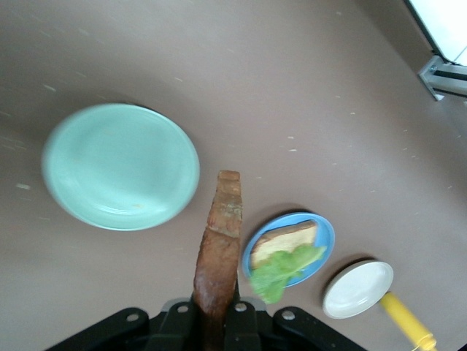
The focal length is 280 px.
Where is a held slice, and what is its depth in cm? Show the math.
Position in the image: (220, 249)
Opposite edges: (197, 257), (238, 263)
Size in the image = √((238 − 197)² + (263 − 257)²) = 41 px
Actual size ≈ 1.8 cm
Depth = focal length × actual size ÷ size in the image = 280 × 1.8 ÷ 41 = 12.3 cm
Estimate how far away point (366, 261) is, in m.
0.731
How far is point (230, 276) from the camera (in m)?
0.119
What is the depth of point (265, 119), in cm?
46.1
